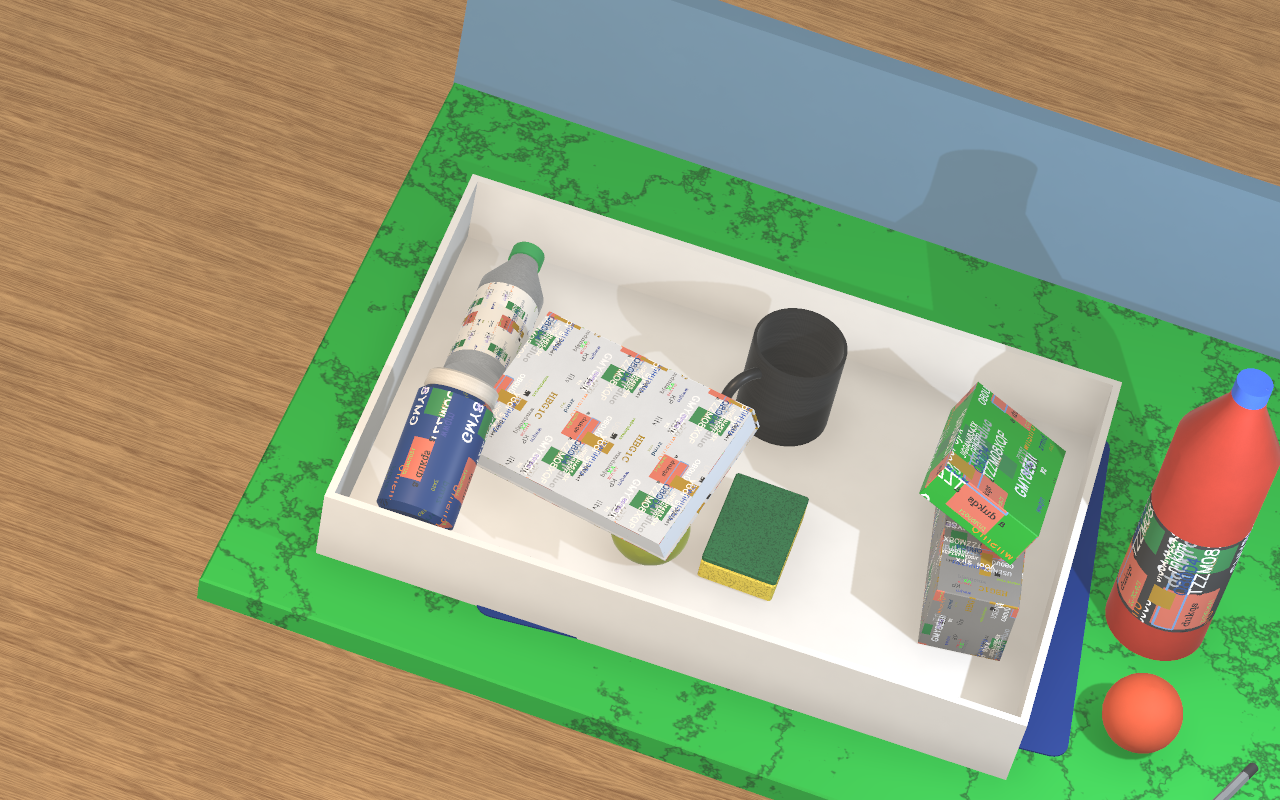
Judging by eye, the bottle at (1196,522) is 314 centimeters from the camera.
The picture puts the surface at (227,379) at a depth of 430 centimeters.
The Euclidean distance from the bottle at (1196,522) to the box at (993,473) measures 18 centimeters.
